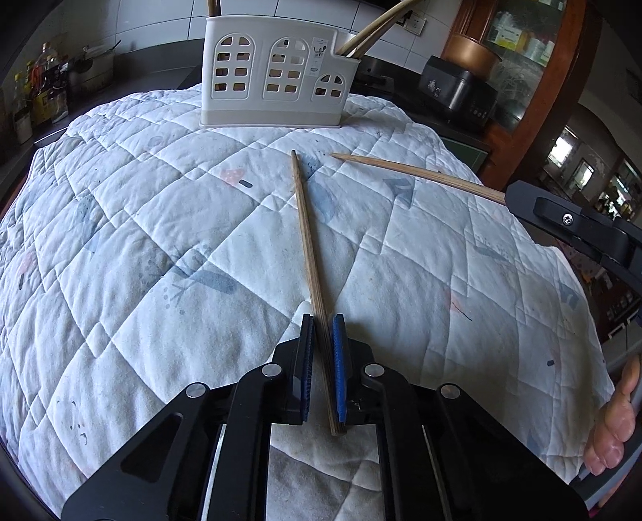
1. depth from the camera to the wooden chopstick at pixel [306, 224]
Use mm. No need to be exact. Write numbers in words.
One hundred sixty-eight millimetres
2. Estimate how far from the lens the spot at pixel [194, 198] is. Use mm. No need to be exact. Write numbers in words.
One hundred sixty-six millimetres
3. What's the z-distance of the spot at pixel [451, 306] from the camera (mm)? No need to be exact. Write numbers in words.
One hundred sixty millimetres
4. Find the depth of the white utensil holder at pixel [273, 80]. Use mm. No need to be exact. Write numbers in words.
Two hundred twenty-five millimetres
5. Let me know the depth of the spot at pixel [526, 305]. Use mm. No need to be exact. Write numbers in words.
One hundred eighty-two millimetres
